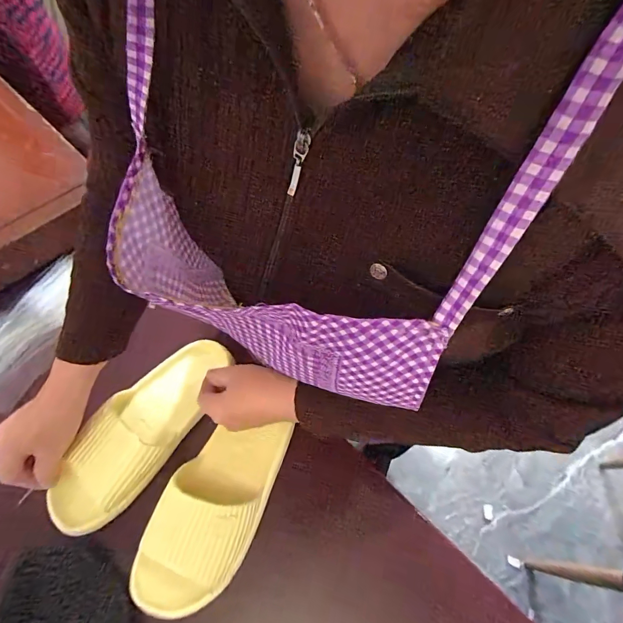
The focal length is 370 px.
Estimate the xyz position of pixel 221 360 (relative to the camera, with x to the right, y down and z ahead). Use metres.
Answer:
(-0.120, 0.065, 0.493)

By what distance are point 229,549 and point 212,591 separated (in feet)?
0.134

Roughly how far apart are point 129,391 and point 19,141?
3.037ft

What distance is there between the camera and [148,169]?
220 millimetres

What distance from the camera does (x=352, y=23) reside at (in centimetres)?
12.9

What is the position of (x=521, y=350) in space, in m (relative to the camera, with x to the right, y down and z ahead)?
(0.177, 0.033, 0.312)

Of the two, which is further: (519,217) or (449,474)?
(449,474)

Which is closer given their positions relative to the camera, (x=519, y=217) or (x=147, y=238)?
(x=519, y=217)

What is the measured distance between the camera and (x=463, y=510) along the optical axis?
1115mm

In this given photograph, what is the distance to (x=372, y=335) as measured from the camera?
188 mm

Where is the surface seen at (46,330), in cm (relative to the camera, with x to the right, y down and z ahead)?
(-38.1, 2.8, 53.5)

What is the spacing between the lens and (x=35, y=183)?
103.2 centimetres

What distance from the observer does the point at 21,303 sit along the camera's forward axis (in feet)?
1.787

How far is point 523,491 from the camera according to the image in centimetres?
113.0

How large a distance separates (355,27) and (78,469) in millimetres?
484

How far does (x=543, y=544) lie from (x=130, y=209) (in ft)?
4.585

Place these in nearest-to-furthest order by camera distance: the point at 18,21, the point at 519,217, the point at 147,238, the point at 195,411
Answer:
the point at 519,217 → the point at 147,238 → the point at 195,411 → the point at 18,21

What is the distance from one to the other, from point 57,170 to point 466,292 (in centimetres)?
128.5

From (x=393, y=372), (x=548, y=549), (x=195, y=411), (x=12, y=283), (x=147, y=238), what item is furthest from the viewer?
(x=548, y=549)

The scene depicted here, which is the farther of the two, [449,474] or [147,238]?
[449,474]

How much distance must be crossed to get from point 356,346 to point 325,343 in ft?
0.062

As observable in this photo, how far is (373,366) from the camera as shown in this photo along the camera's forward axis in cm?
20.6

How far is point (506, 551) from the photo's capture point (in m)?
1.078
